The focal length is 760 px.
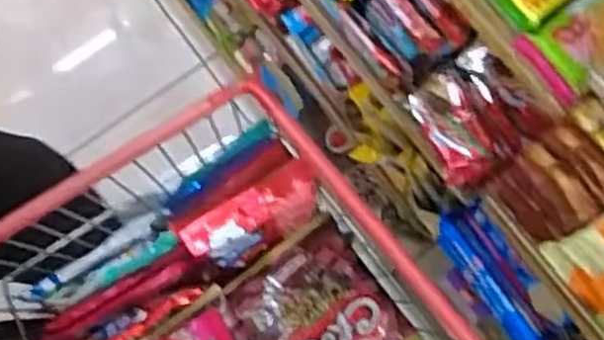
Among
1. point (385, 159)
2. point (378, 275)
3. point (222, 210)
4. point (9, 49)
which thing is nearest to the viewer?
point (222, 210)

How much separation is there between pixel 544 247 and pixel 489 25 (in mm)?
203

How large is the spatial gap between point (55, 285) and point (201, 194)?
17.7cm

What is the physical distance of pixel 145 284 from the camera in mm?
771

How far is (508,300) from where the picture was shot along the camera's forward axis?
0.806 metres

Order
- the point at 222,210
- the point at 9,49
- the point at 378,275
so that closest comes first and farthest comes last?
the point at 222,210 → the point at 378,275 → the point at 9,49

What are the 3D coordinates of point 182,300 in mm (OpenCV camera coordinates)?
(-114, 125, 720)

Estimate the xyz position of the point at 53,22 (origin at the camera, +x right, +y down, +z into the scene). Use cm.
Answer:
(-51.1, -30.2, 160.6)

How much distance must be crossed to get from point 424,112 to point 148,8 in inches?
38.26

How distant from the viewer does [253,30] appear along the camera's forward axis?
1.304 metres

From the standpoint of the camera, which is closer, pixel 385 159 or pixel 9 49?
pixel 385 159

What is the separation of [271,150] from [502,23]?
11.71 inches

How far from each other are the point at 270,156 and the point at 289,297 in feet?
0.456

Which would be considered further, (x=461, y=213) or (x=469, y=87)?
(x=461, y=213)

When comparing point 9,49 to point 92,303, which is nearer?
point 92,303

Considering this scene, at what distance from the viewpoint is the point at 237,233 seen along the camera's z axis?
70.8 centimetres

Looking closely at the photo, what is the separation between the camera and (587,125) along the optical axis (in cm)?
46.3

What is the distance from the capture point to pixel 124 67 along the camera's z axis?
61.07 inches

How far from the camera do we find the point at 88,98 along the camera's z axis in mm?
1555

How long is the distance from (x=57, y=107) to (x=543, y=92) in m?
1.251

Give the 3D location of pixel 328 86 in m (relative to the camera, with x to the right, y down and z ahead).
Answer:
(0.036, -0.111, 1.025)

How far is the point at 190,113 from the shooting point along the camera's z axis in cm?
65.3

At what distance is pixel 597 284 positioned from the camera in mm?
543
